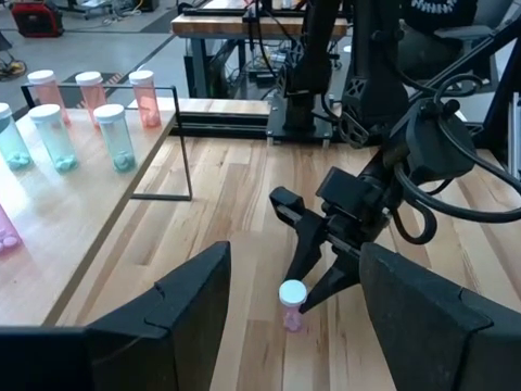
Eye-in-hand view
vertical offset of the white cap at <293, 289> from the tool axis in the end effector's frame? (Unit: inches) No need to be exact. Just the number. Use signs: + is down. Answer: 6
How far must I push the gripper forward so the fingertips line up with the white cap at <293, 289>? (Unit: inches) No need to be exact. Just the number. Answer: 8
